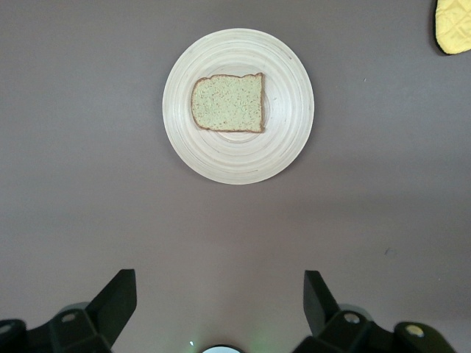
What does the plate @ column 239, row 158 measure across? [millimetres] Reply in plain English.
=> The plate @ column 239, row 158 is approximately 301 millimetres in width.
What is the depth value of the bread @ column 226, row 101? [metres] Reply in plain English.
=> Seen from the camera, the bread @ column 226, row 101 lies at a depth of 0.573 metres.
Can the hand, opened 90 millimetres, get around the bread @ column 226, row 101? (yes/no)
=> no
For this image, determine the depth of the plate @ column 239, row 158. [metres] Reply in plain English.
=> The plate @ column 239, row 158 lies at roughly 0.603 metres from the camera.
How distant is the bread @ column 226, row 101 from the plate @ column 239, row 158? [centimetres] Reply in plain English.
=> distance from the plate @ column 239, row 158 to the bread @ column 226, row 101 is roughly 12.0 centimetres
